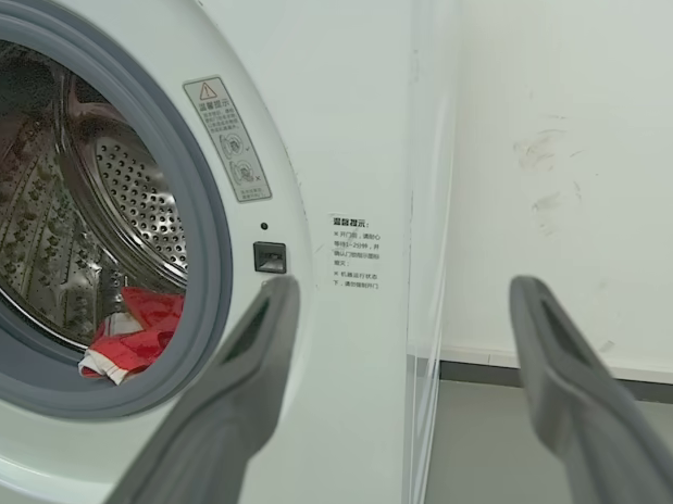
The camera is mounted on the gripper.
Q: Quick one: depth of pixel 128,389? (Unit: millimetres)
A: 458
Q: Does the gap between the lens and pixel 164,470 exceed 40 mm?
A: Yep
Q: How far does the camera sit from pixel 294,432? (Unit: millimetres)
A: 405
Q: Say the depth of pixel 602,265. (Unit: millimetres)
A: 895
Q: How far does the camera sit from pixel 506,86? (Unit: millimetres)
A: 852
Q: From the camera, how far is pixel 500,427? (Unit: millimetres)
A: 921
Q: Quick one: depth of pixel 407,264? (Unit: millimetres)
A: 334
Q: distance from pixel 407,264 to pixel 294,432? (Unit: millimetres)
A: 164
